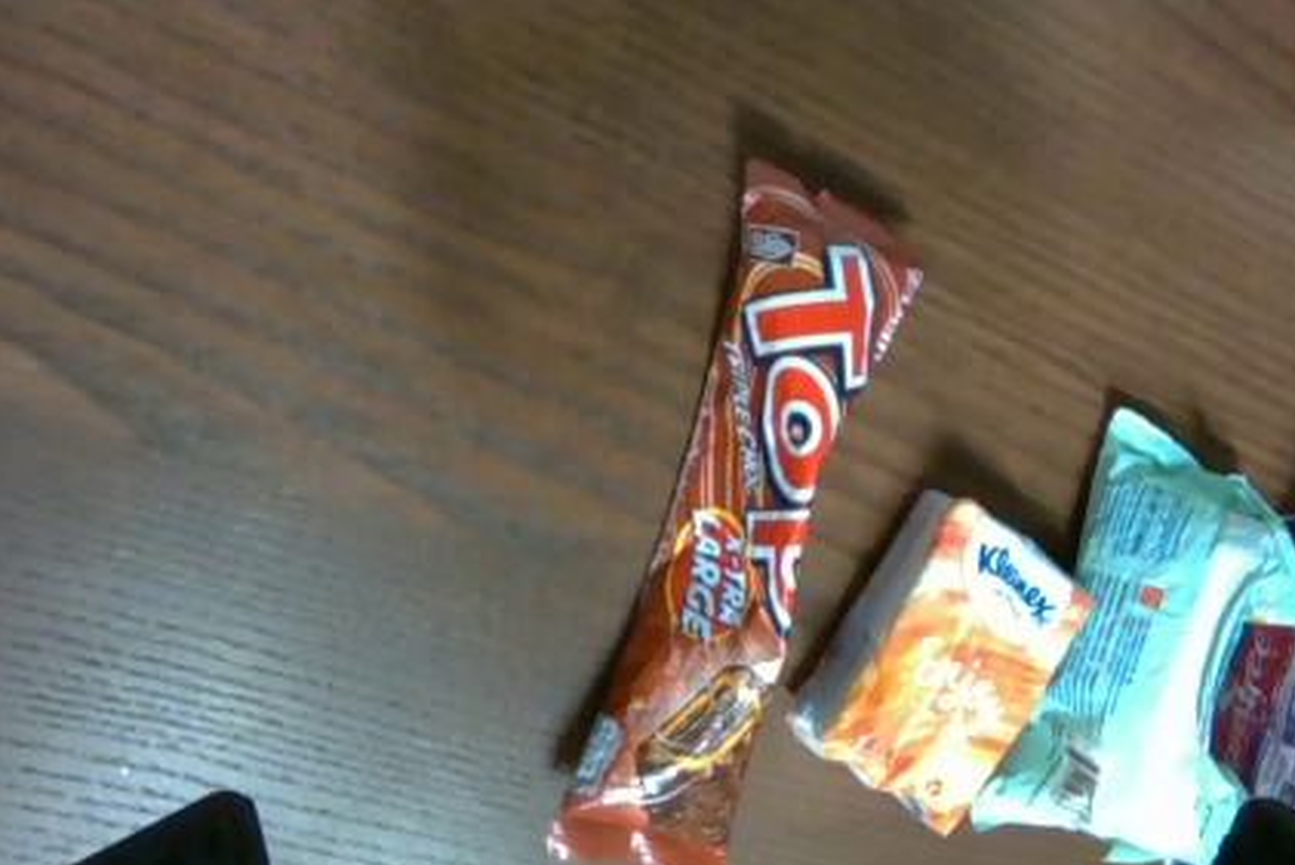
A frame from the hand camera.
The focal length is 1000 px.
Prompt: Could the gripper sweep through the whole right half of the photo and hit the orange packet near (927, 684)?
Response: Yes.

Prompt: Does a band rising from the image's bottom edge touch the red snack packet near (825, 284) before it touches the orange packet near (927, 684)?
Response: No.

